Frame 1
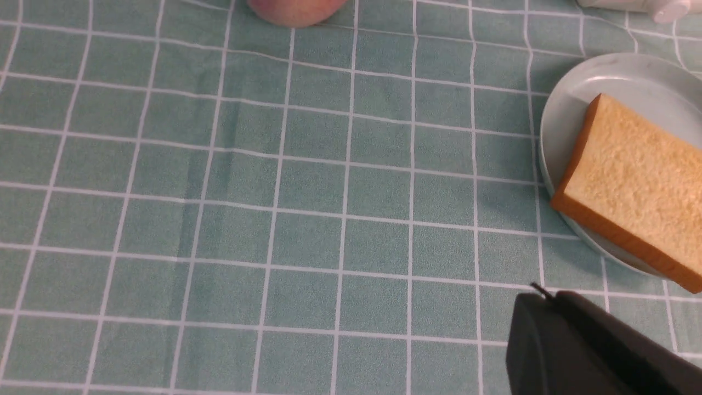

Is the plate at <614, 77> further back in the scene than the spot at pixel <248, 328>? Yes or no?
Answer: yes
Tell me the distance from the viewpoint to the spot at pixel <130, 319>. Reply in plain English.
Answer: Roughly 0.295 metres.
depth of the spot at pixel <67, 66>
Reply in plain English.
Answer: The depth is 0.339 metres.
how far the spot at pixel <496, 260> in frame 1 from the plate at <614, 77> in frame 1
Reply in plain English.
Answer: About 0.202 metres.
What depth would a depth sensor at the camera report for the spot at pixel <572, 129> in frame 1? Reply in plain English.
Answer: 0.389 metres, roughly.
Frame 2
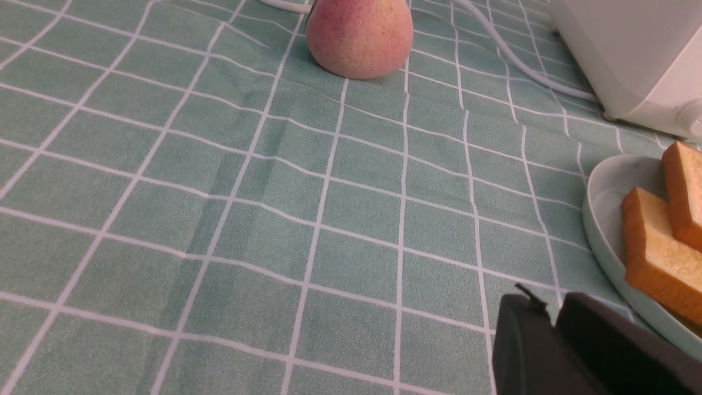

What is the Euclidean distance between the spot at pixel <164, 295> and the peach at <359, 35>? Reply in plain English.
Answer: Straight line: 0.211 metres.
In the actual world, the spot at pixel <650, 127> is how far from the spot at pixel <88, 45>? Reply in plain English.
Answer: I'd say 0.446 metres.
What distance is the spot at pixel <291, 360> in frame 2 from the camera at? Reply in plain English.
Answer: Estimated at 0.204 metres.
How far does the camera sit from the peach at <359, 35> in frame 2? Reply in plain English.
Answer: 0.330 metres.
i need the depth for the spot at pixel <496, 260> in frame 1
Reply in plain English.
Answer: About 0.351 metres from the camera.
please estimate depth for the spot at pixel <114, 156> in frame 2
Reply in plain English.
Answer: 0.245 metres, roughly.
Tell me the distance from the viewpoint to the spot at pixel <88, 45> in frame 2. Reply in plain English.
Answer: Estimated at 0.295 metres.
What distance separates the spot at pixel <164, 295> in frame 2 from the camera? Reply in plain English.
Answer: Maybe 0.204 metres.
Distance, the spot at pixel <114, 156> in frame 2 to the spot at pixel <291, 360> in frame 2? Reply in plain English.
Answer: approx 0.134 metres
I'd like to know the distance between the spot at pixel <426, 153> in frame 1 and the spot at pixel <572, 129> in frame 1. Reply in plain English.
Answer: 0.121 metres or so.
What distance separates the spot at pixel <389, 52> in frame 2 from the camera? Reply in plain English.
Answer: Close to 0.345 metres.
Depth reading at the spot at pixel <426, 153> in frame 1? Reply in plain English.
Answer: Approximately 0.367 metres.
